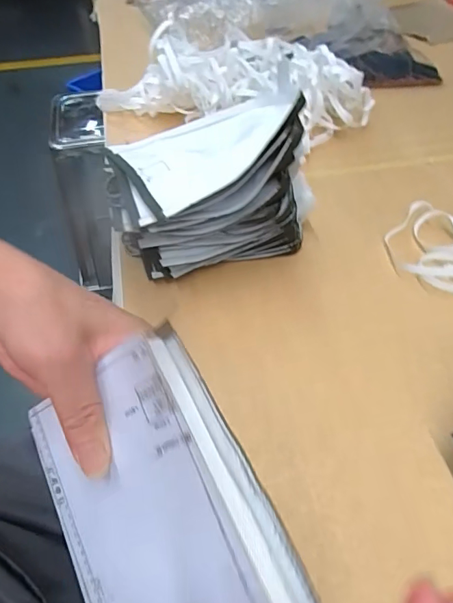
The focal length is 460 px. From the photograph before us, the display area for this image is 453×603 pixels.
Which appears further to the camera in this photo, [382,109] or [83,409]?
[382,109]

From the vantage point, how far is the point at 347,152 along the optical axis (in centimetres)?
65.4

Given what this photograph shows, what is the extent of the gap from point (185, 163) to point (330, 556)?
1.148 feet

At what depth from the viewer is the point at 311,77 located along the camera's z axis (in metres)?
0.667

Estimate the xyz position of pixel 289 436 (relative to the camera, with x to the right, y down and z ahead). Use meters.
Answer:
(0.053, 0.114, 0.387)

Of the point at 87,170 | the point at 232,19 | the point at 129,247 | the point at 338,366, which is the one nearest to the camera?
the point at 338,366

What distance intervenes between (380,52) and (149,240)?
24.28 inches

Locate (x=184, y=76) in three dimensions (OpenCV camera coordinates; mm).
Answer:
(-59, -314, 631)

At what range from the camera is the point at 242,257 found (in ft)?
1.694

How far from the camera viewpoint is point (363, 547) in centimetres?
33.0

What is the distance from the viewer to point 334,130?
677 millimetres

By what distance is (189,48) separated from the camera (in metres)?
0.650

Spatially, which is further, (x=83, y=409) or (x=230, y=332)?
(x=230, y=332)

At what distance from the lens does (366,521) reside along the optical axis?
34.3 centimetres

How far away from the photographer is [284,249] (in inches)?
20.39

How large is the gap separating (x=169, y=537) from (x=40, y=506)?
30.6 centimetres

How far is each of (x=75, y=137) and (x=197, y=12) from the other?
411 millimetres

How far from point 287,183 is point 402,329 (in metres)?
0.187

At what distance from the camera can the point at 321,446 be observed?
381mm

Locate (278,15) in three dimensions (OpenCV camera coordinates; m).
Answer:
(0.099, -0.549, 0.864)

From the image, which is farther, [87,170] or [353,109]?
[87,170]

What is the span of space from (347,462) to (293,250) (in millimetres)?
243

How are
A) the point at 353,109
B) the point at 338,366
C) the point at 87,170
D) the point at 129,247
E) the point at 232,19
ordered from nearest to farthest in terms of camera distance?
the point at 338,366 < the point at 129,247 < the point at 353,109 < the point at 232,19 < the point at 87,170
